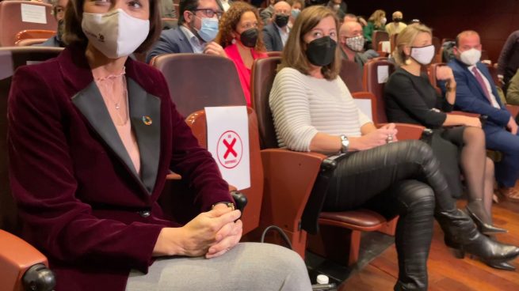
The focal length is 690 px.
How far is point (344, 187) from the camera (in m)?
2.352
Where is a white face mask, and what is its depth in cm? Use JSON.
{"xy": [115, 32], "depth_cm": 178.7}
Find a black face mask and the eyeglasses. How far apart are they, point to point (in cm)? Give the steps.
Black face mask: at (321, 51), depth ≈ 256.2 cm
Eyeglasses: at (209, 13), depth ≈ 293.8 cm
Offset across the image ≈ 49.6 cm
Depth offset = 293.8 - 256.2 = 37.6 cm
Total distance = sqrt(offset across the image^2 + depth offset^2) = sqrt(49.6^2 + 37.6^2) = 62.2 cm
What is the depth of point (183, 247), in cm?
171.6
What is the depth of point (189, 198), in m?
1.983
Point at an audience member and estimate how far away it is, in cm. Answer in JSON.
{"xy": [446, 126], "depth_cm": 320.2}
